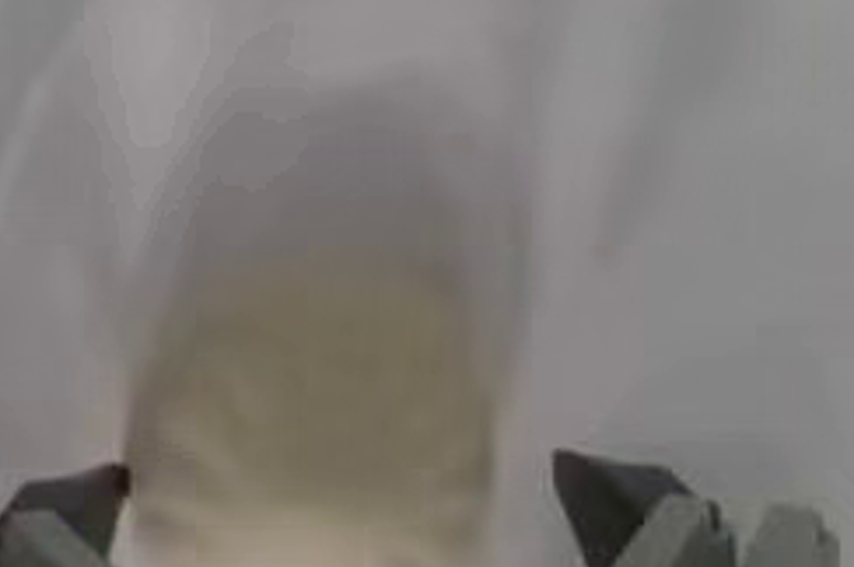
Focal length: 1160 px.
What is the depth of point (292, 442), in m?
0.27
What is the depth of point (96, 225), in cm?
24.8
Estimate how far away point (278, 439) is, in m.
0.27
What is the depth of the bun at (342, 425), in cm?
26.3
